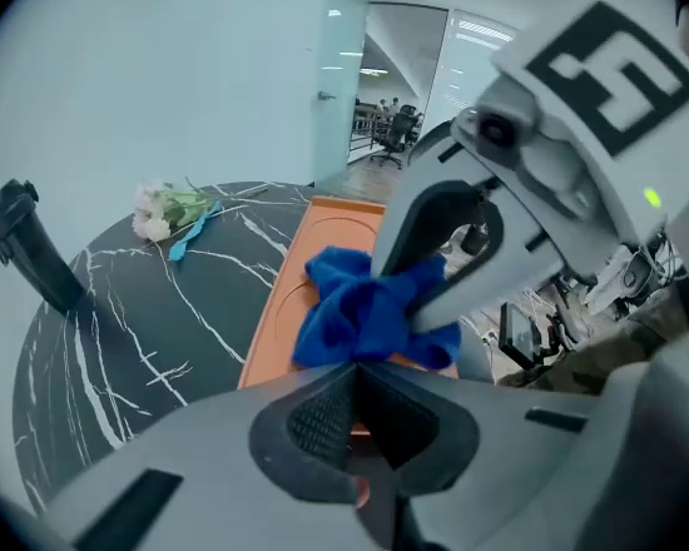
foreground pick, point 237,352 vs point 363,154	point 237,352
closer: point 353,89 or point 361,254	point 361,254
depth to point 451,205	4 inches
